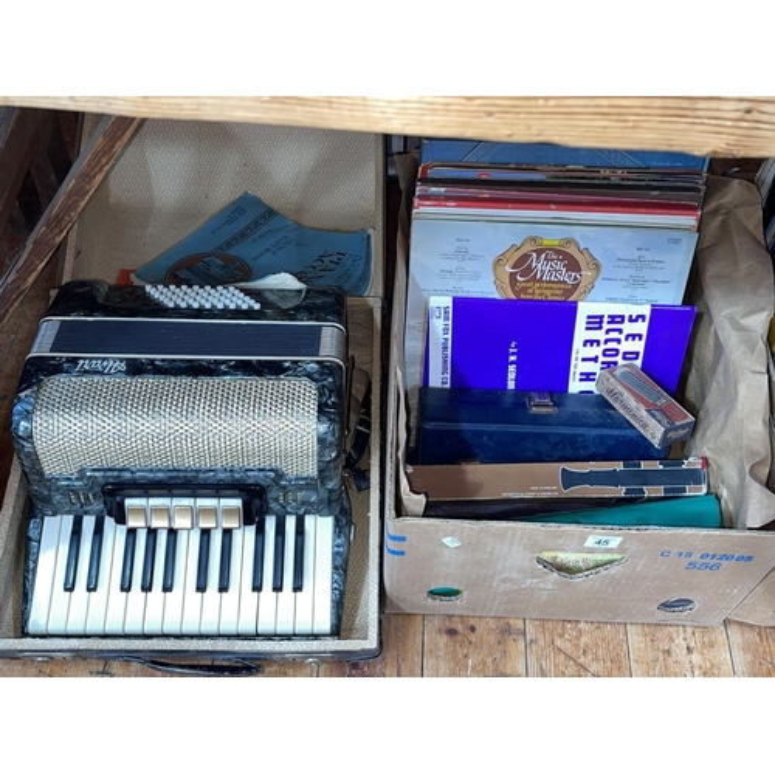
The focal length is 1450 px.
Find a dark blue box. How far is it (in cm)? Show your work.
Pixel: (526, 428)
Endpoints: (420, 422), (665, 450)
Size in the image = sqrt((665 - 420)^2 + (450 - 422)^2) = 247 px
Physical size: about 25.4 cm
Depth = focal length * physical size / size in the image = 1450 * 25.4 / 247 = 149.1 cm
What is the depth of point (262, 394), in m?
1.342
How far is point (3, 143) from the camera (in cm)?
150.0
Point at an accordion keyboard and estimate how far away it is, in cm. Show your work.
Pixel: (185, 575)
Endpoints: (36, 578), (330, 572)
Size in the image = sqrt((330 - 36)^2 + (578 - 572)^2) = 294 px
Physical size: about 28.6 cm
Depth = focal length * physical size / size in the image = 1450 * 28.6 / 294 = 141.1 cm
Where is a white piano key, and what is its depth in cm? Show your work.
Pixel: (44, 577)
Endpoints: (36, 634), (53, 516)
Size in the image = sqrt((53 - 36)^2 + (634 - 516)^2) = 119 px
Physical size: about 11.5 cm
Depth = focal length * physical size / size in the image = 1450 * 11.5 / 119 = 140.1 cm
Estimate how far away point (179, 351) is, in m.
1.377
